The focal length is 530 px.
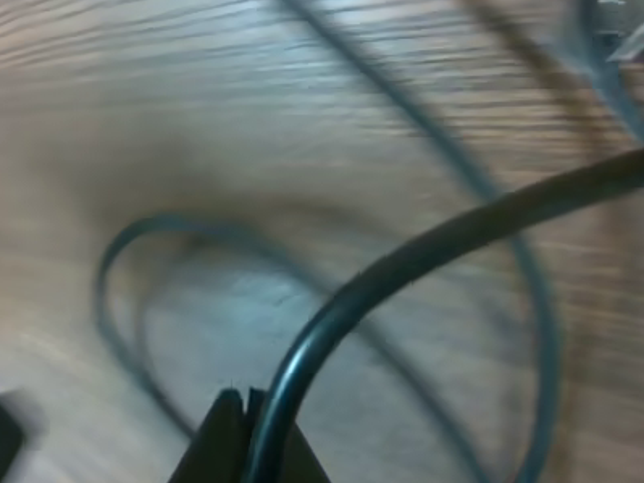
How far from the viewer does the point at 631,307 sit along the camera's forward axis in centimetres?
11.3

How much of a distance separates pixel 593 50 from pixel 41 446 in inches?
14.41

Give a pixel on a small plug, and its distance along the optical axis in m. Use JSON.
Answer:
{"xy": [628, 23], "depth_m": 0.094}

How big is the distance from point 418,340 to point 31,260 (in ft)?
0.61

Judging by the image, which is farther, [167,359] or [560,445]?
[167,359]

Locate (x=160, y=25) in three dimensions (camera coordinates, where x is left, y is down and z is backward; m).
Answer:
(0.045, -0.061, -0.140)

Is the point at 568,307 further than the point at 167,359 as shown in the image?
No

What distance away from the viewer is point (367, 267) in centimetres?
14.0

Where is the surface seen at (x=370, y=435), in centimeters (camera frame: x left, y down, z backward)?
(-1.4, 5.9, -16.5)

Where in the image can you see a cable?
(499, 210)

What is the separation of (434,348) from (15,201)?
7.39 inches

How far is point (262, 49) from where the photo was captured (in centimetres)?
12.8

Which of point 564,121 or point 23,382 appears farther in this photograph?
point 23,382

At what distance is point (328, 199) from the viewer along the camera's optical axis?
0.14 meters

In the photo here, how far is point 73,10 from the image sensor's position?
15.4cm

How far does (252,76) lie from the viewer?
0.13m

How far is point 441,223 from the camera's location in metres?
0.12

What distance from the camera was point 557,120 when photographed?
10.5cm

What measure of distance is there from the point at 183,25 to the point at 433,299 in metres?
0.10
